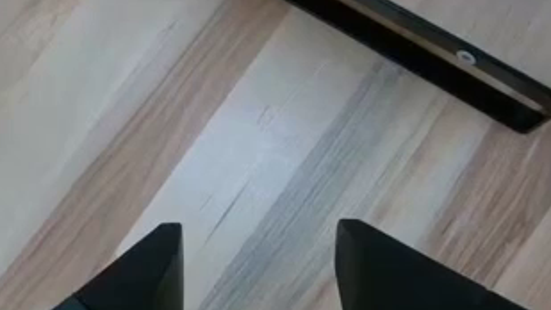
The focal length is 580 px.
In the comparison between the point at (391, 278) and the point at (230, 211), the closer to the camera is the point at (391, 278).
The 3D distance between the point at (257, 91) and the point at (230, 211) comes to 5.4 cm.
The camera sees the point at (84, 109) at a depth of 25.9 cm.
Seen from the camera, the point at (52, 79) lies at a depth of 26.3 cm.
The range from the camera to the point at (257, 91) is 25.5 cm.
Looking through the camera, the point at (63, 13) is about 26.8 cm away.
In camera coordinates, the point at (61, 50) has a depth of 26.5 cm.
